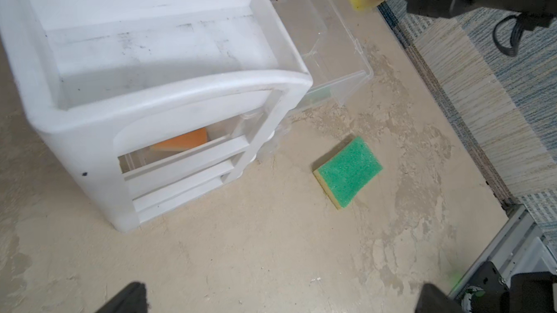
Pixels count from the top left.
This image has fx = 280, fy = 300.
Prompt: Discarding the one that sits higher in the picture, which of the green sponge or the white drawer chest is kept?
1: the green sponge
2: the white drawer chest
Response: 1: the green sponge

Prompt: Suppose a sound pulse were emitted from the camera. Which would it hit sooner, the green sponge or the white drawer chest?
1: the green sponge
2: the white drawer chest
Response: 2: the white drawer chest

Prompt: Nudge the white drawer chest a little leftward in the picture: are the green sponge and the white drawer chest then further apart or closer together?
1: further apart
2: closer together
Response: 1: further apart

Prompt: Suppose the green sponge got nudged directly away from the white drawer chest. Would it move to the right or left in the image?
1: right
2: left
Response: 1: right

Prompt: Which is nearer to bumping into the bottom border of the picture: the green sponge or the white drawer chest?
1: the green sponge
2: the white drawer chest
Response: 1: the green sponge

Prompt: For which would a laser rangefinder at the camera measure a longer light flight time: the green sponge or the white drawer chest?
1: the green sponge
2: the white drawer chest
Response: 1: the green sponge

